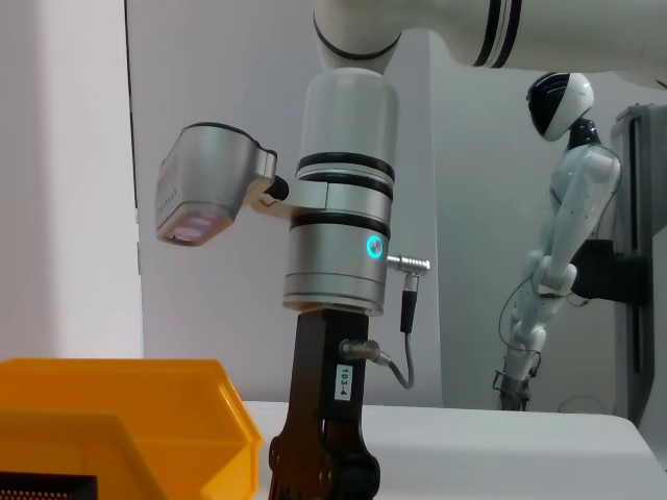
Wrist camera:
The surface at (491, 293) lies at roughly 2.26 m from the camera.
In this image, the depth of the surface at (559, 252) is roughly 1.79 m.
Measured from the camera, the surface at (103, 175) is 0.79 m away.
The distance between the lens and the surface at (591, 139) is 1.99 m.
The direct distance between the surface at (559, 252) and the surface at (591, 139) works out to 0.44 m.
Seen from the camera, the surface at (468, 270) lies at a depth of 2.28 m.
